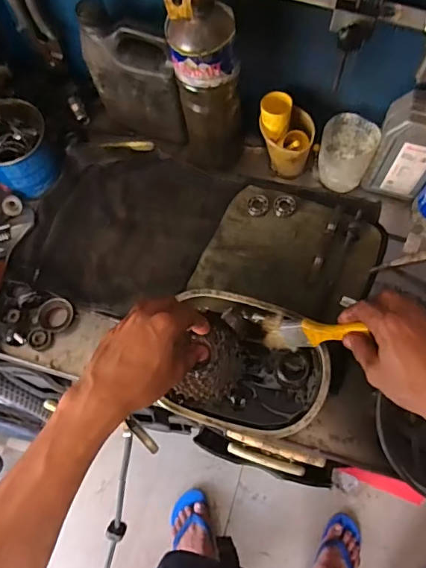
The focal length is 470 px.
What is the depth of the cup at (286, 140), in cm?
64.0
